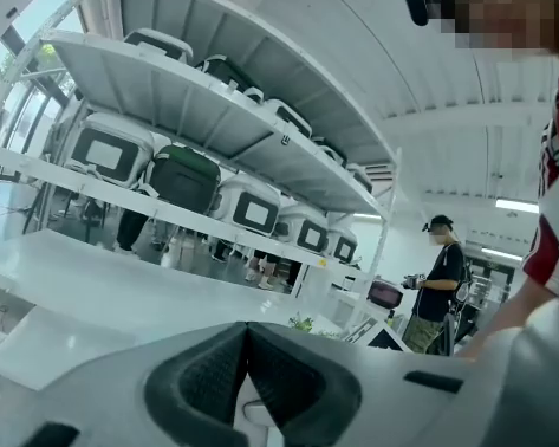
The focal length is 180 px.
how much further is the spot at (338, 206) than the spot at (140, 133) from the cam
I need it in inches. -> 35.0
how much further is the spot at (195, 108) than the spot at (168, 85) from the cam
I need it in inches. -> 5.1
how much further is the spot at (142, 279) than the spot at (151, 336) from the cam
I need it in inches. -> 11.4
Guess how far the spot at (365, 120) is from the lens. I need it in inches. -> 37.0
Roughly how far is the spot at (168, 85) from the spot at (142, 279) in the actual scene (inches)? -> 33.3
